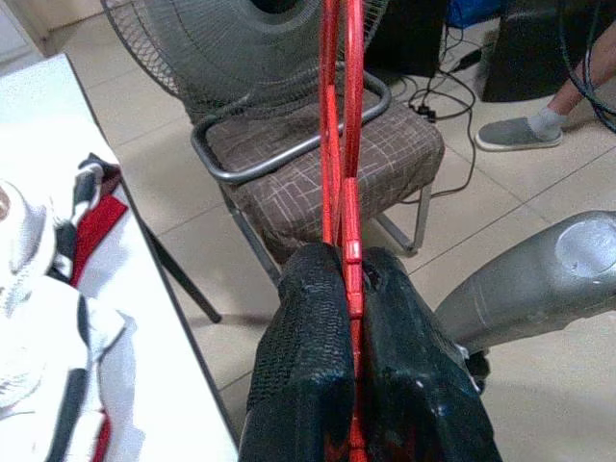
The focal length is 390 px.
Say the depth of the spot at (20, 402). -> 20.9 cm
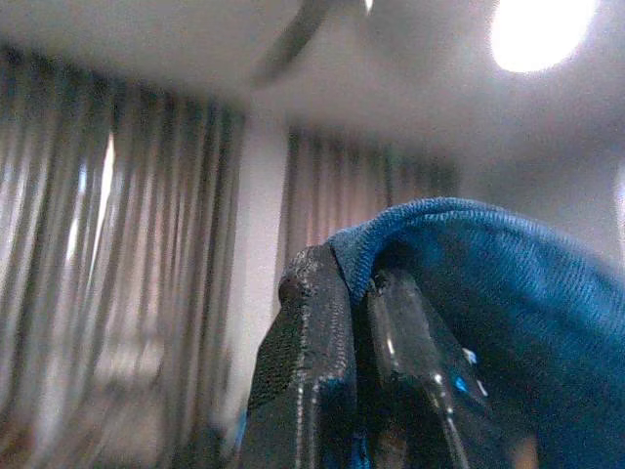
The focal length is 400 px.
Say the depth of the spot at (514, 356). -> 9.2 cm
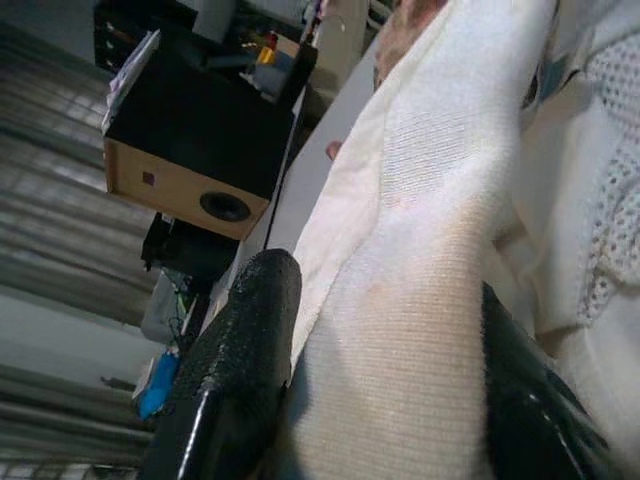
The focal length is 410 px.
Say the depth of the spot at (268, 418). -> 6.0 cm
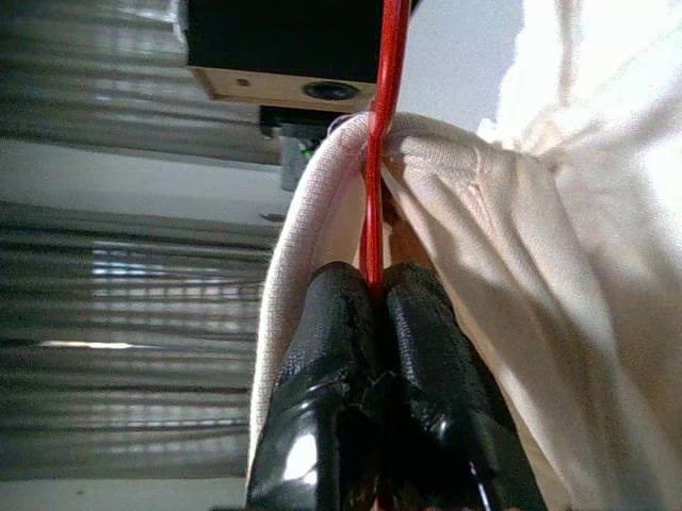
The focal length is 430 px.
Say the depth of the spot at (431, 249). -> 12.7 cm
